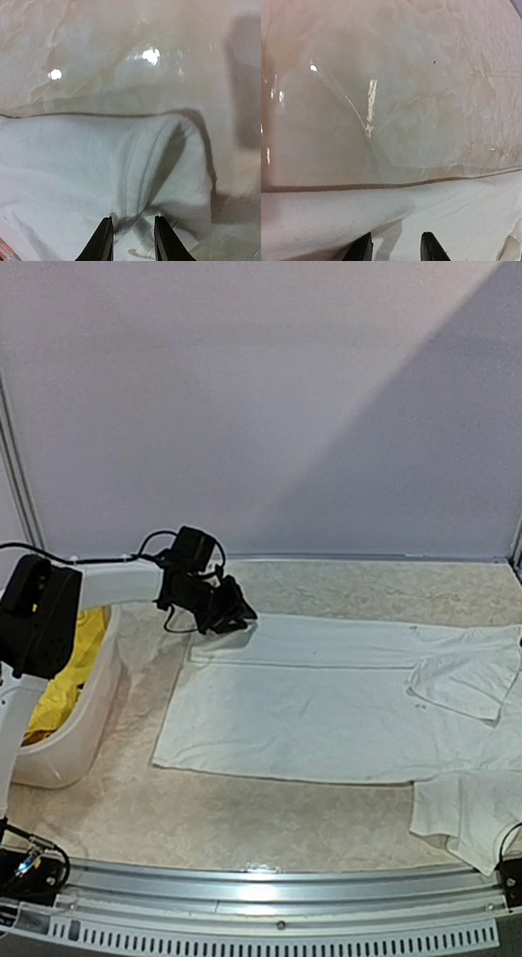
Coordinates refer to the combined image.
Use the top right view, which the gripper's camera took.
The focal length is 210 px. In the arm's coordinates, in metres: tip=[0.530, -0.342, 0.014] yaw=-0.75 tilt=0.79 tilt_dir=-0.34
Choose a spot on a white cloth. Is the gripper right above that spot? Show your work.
White cloth: pixel (472, 222)
Where the gripper would land: (382, 232)
Gap right in the image ~ 0.109 m
Gap up in the image ~ -0.046 m (measured in the arm's xy plane; from this camera angle, the point appears above the landing spot)
Image right, in the arm's axes = (cos(yaw), sin(yaw)) = (cos(-0.75), sin(-0.75)) = (0.732, -0.682)
Image up, in the arm's axes = (-sin(yaw), cos(yaw)) = (0.682, 0.732)
Move = gap right * image right + gap up * image up = 0.109 * (0.732, -0.682) + (-0.046) * (0.682, 0.732) = (0.048, -0.108) m
New position = tip + move = (0.530, -0.342) + (0.048, -0.108) = (0.578, -0.450) m
Length of the move = sqrt(0.048**2 + (-0.108)**2) = 0.118 m
Lined up (within 0.02 m)? 0.118 >= 0.02, so no
